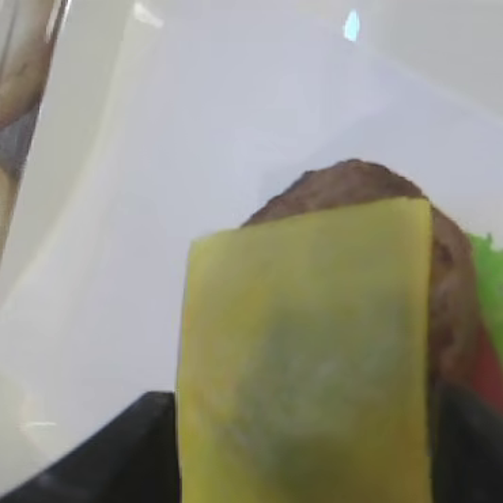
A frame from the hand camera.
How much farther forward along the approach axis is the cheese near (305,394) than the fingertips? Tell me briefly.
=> Roughly 41 mm.
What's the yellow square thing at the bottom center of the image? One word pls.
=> Cheese
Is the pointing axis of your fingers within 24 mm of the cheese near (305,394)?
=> Yep
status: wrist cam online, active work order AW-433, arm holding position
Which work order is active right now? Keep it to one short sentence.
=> The active work order is AW-433.
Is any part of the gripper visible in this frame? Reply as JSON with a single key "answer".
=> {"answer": "yes"}
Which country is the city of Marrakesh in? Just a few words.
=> It's in Morocco.
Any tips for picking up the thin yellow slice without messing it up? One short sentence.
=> Grip it lightly by opposite edges and lift slowly so it doesn't bend or tear.
